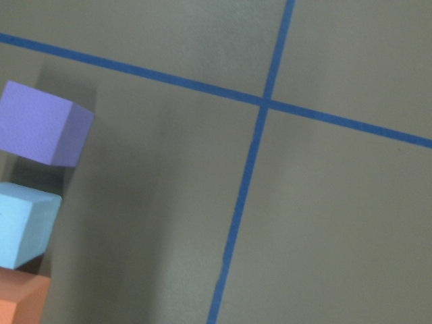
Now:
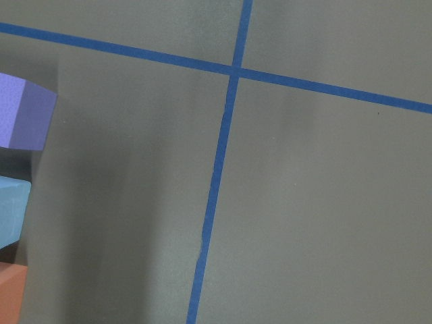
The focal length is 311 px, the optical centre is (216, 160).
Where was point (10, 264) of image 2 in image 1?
[34, 275]
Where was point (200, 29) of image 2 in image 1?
[234, 61]
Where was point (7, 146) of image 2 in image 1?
[49, 162]
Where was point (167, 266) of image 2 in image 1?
[187, 287]
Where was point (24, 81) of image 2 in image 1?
[71, 103]
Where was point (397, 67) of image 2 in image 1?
[417, 108]
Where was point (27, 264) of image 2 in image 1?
[50, 276]
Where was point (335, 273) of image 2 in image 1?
[348, 303]
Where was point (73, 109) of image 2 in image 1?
[108, 129]
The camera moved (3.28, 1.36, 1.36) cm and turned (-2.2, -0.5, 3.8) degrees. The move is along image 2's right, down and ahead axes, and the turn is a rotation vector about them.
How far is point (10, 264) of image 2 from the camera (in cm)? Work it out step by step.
In image 1: (34, 275)
Lens distortion: small
Corrected for the turn = (34, 275) rotated by (2.2, 0.5, -3.8) degrees = (48, 273)
Parallax in x = 48 - 10 = 38 px
Pixels from centre = 48 - 216 = -168 px
Depth = (focal length * move right - pixels from centre * move ahead) / parallax = (311 * 3.28 - (-168) * 1.36) / 38 = (1020.08 - (-228.48)) / 38 = 1248.56 / 38 = 32.9 cm
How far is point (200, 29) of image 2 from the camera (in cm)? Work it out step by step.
In image 1: (234, 61)
Lens distortion: small
Corrected for the turn = (234, 61) rotated by (2.2, 0.5, -3.8) degrees = (230, 47)
Parallax in x = 230 - 200 = 30 px
Pixels from centre = 230 - 216 = 14 px
Depth = (focal length * move right - pixels from centre * move ahead) / parallax = (311 * 3.28 - 14 * 1.36) / 30 = (1020.08 - 19.04) / 30 = 1001.04 / 30 = 33.4 cm
